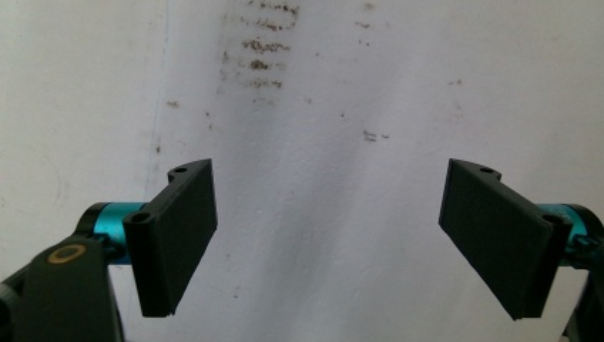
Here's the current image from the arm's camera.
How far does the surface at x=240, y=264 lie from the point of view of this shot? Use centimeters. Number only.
21.6

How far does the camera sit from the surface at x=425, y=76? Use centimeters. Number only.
18.3

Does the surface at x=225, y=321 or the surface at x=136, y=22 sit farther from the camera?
surface at x=225, y=321

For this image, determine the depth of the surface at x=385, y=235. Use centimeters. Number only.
20.4

